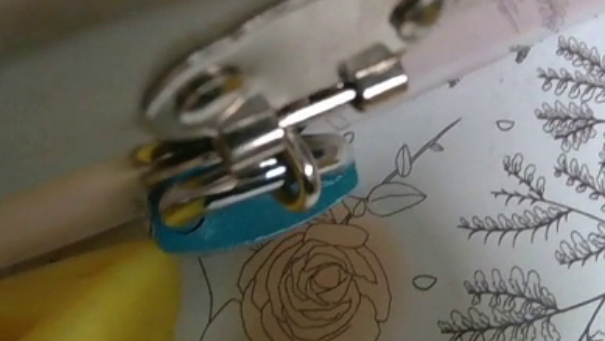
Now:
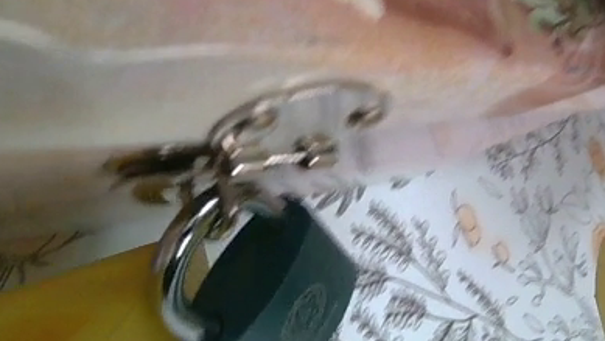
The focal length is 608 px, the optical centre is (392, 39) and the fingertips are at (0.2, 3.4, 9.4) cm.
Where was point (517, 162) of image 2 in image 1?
out of view
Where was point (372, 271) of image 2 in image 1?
[574, 118]
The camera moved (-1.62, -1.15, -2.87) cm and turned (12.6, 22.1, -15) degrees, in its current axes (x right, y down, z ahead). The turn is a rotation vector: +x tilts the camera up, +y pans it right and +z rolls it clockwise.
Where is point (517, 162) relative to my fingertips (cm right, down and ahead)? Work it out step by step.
Same point in image 1: out of view, so can't triangulate
Depth by eye ≈ 24.5 cm
Right of the camera = (x − centre x) × depth ÷ focal length = (517 − 392) × 24.5 ÷ 608 = 5.0 cm
Down from the camera = (y − centre y) × depth ÷ focal length = (162 − 39) × 24.5 ÷ 608 = 5.0 cm
Offset = (right, down, depth) − fingertips = (5.0, 5.0, 24.5) − (0.2, 3.4, 9.4) = (4.8, 1.6, 15.1) cm
Between the fingers? no
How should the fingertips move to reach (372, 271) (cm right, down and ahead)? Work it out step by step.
Same point in image 1: (574, 118)
Lens distortion: small
With the camera's turn undone = (574, 118) rotated by (-12.6, -22.1, 15) degrees = (294, 271)
Disparity in x = 294 − 372 = -78 px
Pixels from centre = 294 − 392 = -98 px
Depth = (focal length × move right − pixels from centre × move ahead) ÷ disparity = (608 × (-1.62) − (-98) × (-2.87)) ÷ (-78) = (-984.96 − 281.26) ÷ (-78) = -1266.22 ÷ (-78) = 16.2 cm
Right of the camera = (x − centre x) × depth ÷ focal length = (372 − 392) × 16.2 ÷ 608 = -0.5 cm
Down from the camera = (y − centre y) × depth ÷ focal length = (271 − 39) × 16.2 ÷ 608 = 6.2 cm
Offset = (right, down, depth) − fingertips = (-0.5, 6.2, 16.2) − (0.2, 3.4, 9.4) = (-0.7, 2.8, 6.8) cm
Between the fingers? no
